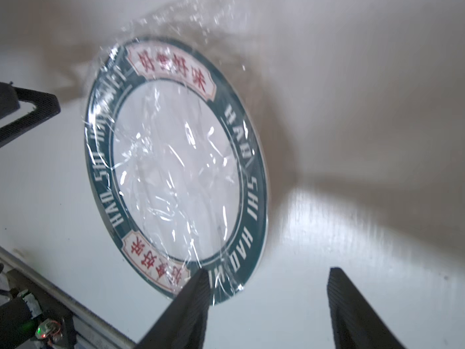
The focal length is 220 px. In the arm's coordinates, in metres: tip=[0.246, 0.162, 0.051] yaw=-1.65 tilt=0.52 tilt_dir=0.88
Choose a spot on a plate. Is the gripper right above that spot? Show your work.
Plate: pixel (250, 180)
Spot straight below the gripper: (297, 232)
Error right in the picture: about -0.029 m
Error up in the picture: about 0.028 m
Picture right, in the arm's axes = (cos(yaw), sin(yaw)) = (cos(-1.65), sin(-1.65)) = (-0.079, -0.997)
Picture up, in the arm's axes = (-sin(yaw), cos(yaw)) = (0.997, -0.079)
Move = error right * picture right + error up * picture up = -0.029 * (-0.079, -0.997) + 0.028 * (0.997, -0.079) = (0.030, 0.027) m
Goal = tip + move = (0.246, 0.162) + (0.030, 0.027) = (0.276, 0.189) m
Length of the move = sqrt(0.030^2 + 0.027^2) = 0.040 m
Lined up (within 0.02 m)? 0.040 >= 0.02, so no
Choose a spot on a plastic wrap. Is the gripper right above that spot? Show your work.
Plastic wrap: pixel (166, 152)
Spot straight below the gripper: (297, 232)
Error right in the picture: about -0.100 m
Error up in the picture: about 0.039 m
Picture right, in the arm's axes = (cos(yaw), sin(yaw)) = (cos(-1.65), sin(-1.65)) = (-0.079, -0.997)
Picture up, in the arm's axes = (-sin(yaw), cos(yaw)) = (0.997, -0.079)
Move = error right * picture right + error up * picture up = -0.100 * (-0.079, -0.997) + 0.039 * (0.997, -0.079) = (0.047, 0.097) m
Goal = tip + move = (0.246, 0.162) + (0.047, 0.097) = (0.293, 0.259) m
Length of the move = sqrt(0.047^2 + 0.097^2) = 0.108 m
Lined up (within 0.02 m)? 0.108 >= 0.02, so no
